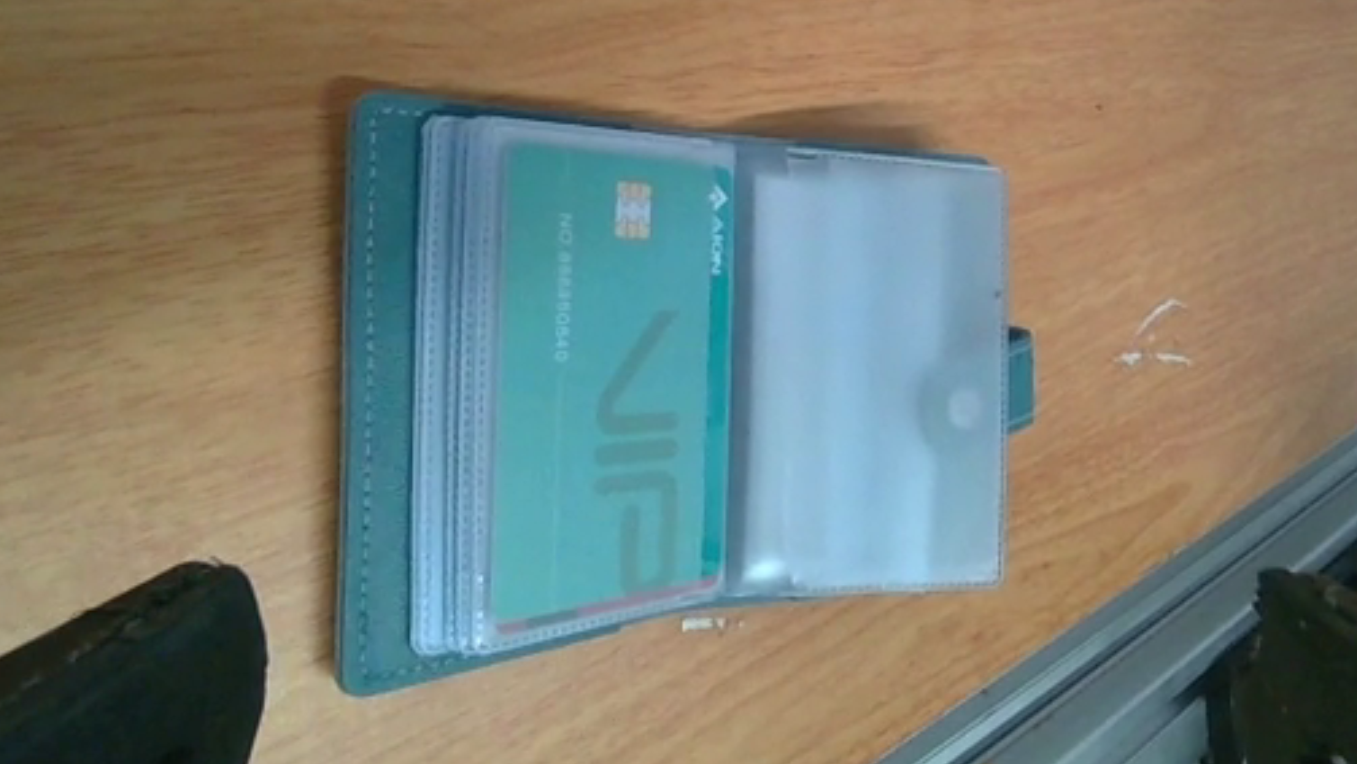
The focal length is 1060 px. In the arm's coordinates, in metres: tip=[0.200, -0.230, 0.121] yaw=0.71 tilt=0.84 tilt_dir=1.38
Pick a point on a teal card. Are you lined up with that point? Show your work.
Teal card: at (616, 290)
Where the gripper would land, going straight down: (328, 465)
Offset right in the image ≈ 0.051 m
Offset up in the image ≈ 0.030 m
Image right, in the arm's axes = (cos(yaw), sin(yaw)) = (cos(0.71), sin(0.71)) = (0.758, 0.652)
Image up, in the arm's axes = (-sin(yaw), cos(yaw)) = (-0.652, 0.758)
Move = offset right * image right + offset up * image up = 0.051 * (0.758, 0.652) + 0.030 * (-0.652, 0.758) = (0.019, 0.056) m
Target = tip + move = (0.200, -0.230) + (0.019, 0.056) = (0.219, -0.174) m
Length of the move = sqrt(0.019^2 + 0.056^2) = 0.059 m
Lined up (within 0.02 m)? 0.059 >= 0.02, so no
